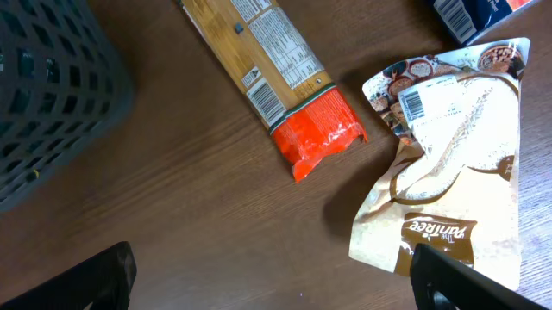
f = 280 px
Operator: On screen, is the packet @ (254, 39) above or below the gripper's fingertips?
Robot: above
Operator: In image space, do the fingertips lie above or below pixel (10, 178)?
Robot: below
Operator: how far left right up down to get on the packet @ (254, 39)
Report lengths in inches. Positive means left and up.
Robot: 0.8, 2.4
